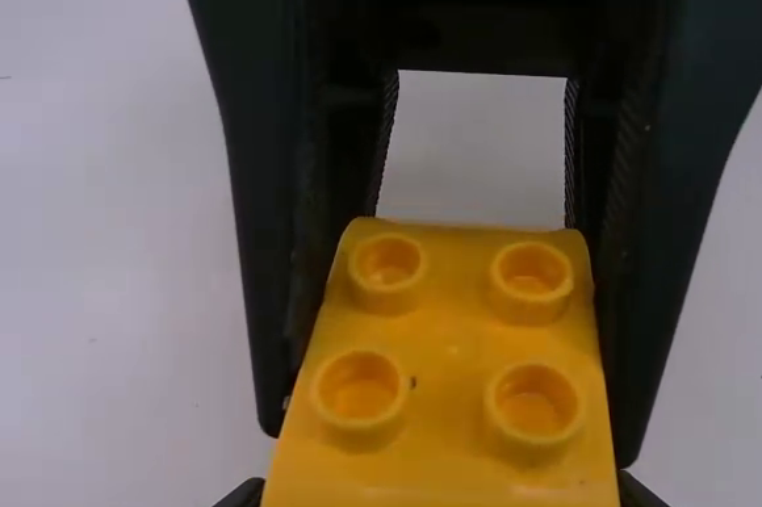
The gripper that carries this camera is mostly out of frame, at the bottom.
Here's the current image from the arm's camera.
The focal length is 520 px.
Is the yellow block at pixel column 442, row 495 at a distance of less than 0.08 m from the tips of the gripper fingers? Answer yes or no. Yes
